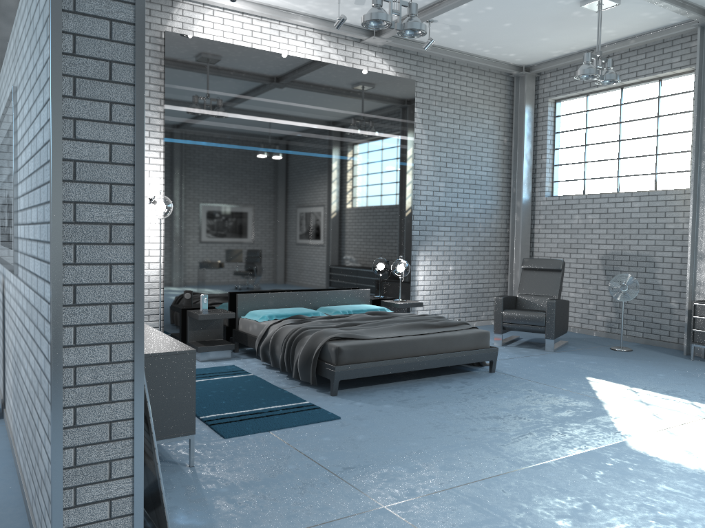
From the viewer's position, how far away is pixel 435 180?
881 centimetres

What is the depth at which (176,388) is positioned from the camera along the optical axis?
3431 mm

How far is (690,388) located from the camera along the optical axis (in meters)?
5.62

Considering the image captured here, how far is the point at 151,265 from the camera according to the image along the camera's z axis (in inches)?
263

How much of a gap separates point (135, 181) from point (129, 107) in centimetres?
27

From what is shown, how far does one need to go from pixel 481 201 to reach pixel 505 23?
2.71 metres

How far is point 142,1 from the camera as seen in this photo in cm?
220

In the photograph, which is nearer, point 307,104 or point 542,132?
point 307,104

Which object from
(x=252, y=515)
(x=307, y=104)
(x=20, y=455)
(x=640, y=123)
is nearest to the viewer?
(x=252, y=515)

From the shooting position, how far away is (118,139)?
2.18 metres

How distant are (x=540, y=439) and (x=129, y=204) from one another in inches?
124

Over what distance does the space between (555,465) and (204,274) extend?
14.6ft

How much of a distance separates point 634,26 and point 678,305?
351 centimetres

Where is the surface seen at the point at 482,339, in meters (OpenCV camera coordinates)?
(1.28, 0.75, 6.04)

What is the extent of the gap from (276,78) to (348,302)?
2876mm

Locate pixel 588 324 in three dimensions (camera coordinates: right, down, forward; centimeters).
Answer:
(338, 87, 873)

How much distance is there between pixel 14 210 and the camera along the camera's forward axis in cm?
329

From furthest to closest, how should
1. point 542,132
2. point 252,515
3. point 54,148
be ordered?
point 542,132, point 252,515, point 54,148

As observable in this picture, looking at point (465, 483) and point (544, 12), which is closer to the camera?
point (465, 483)

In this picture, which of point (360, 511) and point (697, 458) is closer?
point (360, 511)

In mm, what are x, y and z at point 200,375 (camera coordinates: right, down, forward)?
(-1426, 1044, 5734)

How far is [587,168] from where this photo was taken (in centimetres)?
896

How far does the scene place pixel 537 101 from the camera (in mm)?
9477
